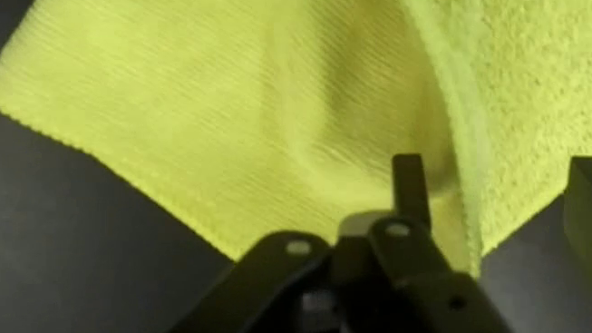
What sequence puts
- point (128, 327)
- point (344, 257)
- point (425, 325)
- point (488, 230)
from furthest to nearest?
1. point (128, 327)
2. point (488, 230)
3. point (344, 257)
4. point (425, 325)

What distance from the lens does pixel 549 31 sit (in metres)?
0.18

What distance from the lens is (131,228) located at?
226 millimetres

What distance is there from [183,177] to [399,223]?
0.10 metres

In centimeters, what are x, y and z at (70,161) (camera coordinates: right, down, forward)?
(-6.9, -0.2, 21.6)

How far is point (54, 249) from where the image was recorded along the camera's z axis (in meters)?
0.23

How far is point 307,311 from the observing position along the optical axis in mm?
116

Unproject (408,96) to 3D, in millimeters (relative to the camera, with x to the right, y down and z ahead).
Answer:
(32, -20, 187)

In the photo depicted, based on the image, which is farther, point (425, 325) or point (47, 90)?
point (47, 90)

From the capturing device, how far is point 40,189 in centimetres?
21.9

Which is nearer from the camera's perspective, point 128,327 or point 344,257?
point 344,257

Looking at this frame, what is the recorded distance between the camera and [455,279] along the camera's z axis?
0.10 m

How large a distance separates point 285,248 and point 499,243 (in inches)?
5.09

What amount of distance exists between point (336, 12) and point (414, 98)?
3.3 cm

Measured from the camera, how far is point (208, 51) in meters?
0.19

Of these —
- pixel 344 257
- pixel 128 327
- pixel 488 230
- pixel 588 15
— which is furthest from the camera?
pixel 128 327

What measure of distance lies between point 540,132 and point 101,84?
0.13 metres

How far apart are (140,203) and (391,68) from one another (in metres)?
0.09

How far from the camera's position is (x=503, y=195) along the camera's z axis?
206mm

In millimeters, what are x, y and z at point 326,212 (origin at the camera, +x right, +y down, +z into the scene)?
(10, 14, 204)

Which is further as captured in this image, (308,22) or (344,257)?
(308,22)

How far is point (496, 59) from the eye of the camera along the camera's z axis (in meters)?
0.19
